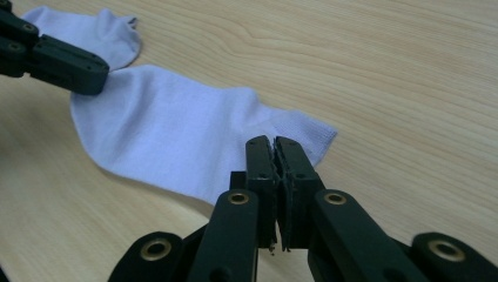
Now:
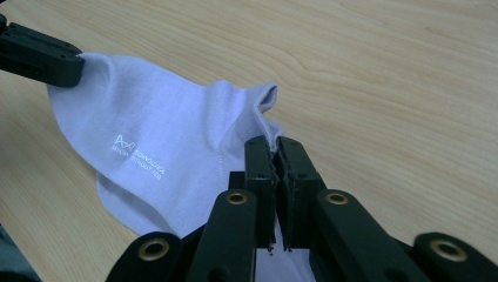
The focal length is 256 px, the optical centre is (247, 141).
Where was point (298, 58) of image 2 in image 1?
[247, 27]
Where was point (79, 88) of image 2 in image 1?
moved
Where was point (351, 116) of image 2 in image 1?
[289, 76]
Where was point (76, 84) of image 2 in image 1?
moved
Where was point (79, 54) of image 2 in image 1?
moved
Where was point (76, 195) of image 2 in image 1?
[23, 158]
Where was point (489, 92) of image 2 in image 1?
[425, 48]
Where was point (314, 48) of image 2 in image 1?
[263, 18]
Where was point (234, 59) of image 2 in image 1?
[186, 32]
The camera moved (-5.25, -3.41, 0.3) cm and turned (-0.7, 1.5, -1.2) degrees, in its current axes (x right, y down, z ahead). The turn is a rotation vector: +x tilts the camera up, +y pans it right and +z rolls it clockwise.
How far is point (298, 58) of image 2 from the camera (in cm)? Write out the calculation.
In image 1: (247, 27)
Lens distortion: small
Corrected for the turn = (247, 27) rotated by (0.7, -1.5, 1.2) degrees = (243, 23)
Disparity in x = 243 − 298 = -55 px
Pixels from centre = 243 − 247 = -4 px
Depth = (focal length × move right − pixels from centre × move ahead) ÷ disparity = (256 × (-5.25) − (-4) × 0.3) ÷ (-55) = (-1344 − (-1.2)) ÷ (-55) = -1342.8 ÷ (-55) = 24.4 cm
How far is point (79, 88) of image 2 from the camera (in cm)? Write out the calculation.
In image 1: it moved, so can't triangulate
Depth ≈ 17.0 cm
